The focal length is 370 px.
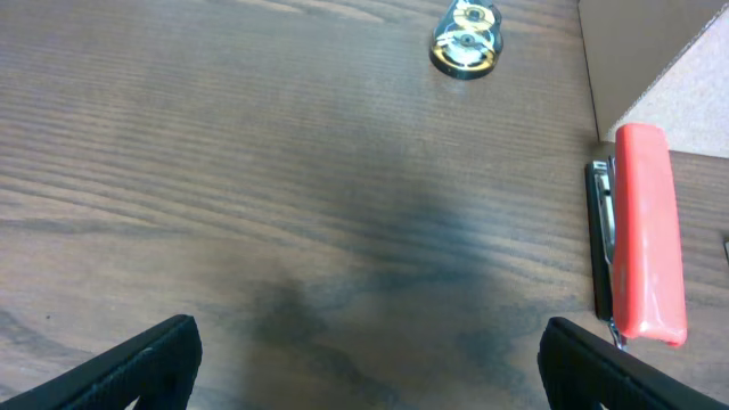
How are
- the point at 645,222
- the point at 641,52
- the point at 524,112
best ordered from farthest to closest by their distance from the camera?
the point at 524,112 > the point at 641,52 > the point at 645,222

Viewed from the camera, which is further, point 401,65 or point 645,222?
point 401,65

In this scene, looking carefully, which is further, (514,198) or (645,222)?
(514,198)

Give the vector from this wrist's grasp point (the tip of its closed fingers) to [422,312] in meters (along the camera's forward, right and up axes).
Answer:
(0.079, 0.027, -0.017)

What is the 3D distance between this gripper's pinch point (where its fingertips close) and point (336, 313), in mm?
81

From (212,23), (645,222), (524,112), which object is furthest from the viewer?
(212,23)

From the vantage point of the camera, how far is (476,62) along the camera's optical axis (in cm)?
23.8

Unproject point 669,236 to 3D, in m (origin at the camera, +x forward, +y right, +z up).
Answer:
(0.156, 0.129, -0.013)

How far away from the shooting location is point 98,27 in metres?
0.261

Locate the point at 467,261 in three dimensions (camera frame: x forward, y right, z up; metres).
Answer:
(0.186, 0.050, -0.028)

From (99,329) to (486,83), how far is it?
0.254m

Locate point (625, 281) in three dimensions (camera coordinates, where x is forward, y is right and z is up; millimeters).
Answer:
(156, 110, -33)

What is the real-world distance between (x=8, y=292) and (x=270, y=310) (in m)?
0.126

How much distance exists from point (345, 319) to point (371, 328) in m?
0.013

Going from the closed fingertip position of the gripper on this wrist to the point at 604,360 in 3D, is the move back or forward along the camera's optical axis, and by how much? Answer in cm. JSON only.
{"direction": "back", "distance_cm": 2.4}

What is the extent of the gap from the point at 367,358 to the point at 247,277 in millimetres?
69

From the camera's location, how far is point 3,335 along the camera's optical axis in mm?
166

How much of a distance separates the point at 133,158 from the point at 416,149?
163 millimetres

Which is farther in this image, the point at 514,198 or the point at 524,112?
the point at 524,112

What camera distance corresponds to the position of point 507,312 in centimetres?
17.5

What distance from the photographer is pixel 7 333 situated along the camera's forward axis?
0.167m

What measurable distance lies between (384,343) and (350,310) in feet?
0.071

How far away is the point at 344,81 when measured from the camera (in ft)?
0.788

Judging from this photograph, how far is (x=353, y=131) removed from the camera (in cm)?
22.2

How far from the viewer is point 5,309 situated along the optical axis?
0.563 feet

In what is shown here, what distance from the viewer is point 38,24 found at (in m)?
0.261

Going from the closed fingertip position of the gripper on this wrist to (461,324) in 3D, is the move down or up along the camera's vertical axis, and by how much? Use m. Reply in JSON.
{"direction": "down", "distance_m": 0.022}
